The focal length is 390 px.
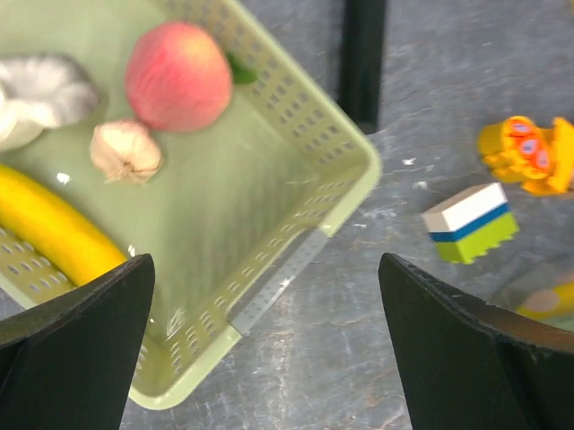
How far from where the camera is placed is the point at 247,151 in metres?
0.318

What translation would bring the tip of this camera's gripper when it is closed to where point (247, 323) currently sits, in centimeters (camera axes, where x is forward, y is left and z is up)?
(8.0, 1.6, -4.6)

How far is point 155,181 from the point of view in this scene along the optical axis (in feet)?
0.975

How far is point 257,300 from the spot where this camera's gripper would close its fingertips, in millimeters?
89

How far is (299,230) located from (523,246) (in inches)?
10.26

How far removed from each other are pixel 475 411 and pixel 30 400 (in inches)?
3.48

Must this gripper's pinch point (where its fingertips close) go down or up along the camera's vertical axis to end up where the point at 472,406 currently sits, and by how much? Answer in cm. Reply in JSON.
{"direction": "down", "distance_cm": 2.2}

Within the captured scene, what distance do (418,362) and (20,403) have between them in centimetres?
9.6

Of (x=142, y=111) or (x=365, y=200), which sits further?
(x=365, y=200)

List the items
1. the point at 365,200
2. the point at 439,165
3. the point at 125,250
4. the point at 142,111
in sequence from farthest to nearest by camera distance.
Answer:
the point at 439,165, the point at 365,200, the point at 125,250, the point at 142,111

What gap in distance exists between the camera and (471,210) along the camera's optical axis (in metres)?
0.341

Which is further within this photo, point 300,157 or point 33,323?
point 300,157

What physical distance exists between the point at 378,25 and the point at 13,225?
12.32 inches

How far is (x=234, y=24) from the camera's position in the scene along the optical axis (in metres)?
0.248

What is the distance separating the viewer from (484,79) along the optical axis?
0.393 metres

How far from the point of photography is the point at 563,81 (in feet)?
1.385

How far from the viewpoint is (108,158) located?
0.825ft

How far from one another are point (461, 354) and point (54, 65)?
299 mm

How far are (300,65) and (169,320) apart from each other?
9.42 inches

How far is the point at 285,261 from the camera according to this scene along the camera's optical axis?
0.787ft

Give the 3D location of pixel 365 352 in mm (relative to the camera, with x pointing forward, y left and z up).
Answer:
(339, -68, -120)

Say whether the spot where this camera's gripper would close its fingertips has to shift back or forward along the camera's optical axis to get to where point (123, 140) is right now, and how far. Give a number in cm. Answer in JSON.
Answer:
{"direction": "forward", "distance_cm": 10.1}

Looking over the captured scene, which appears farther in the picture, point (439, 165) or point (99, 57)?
point (439, 165)

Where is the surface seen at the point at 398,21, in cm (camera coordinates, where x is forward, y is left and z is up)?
(37.0, -10.6, 18.3)

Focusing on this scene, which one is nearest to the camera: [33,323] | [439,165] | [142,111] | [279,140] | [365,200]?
[33,323]

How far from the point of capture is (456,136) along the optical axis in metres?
0.379

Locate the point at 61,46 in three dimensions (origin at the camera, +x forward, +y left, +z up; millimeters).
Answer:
(285, 171, 128)
